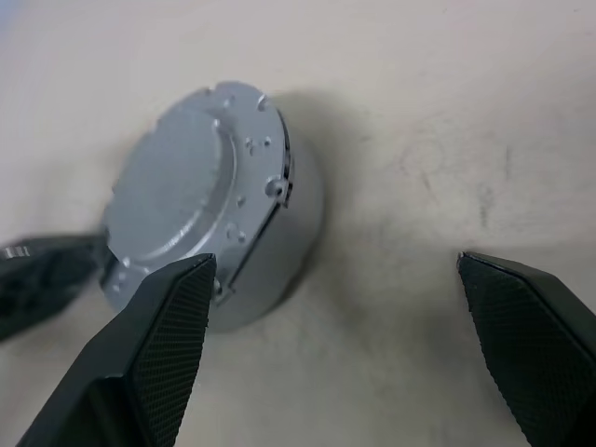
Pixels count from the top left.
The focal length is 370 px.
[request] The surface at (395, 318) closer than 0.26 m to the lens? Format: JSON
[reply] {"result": true}
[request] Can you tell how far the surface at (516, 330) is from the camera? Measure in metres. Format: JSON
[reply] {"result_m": 0.075}
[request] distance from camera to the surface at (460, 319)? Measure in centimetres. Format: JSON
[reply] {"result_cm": 9.6}
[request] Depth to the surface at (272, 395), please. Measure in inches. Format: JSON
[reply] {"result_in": 4.6}
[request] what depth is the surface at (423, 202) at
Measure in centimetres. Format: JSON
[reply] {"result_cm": 11.2}
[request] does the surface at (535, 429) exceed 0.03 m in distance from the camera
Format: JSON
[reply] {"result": true}
